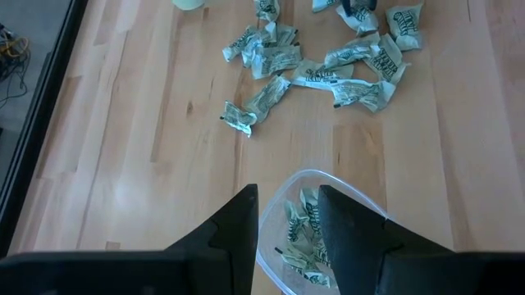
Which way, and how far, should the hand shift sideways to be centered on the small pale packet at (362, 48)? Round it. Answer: For the small pale packet at (362, 48): 0.08m to the right.
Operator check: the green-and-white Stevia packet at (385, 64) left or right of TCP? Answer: I'm going with right.
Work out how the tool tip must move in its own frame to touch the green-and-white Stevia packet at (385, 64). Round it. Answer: The fingertips will meet the green-and-white Stevia packet at (385, 64) after a gripper-frame move of 0.10m to the right, 0.05m up and 0.16m forward.
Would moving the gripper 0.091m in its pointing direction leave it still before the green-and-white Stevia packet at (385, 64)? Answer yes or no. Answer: yes
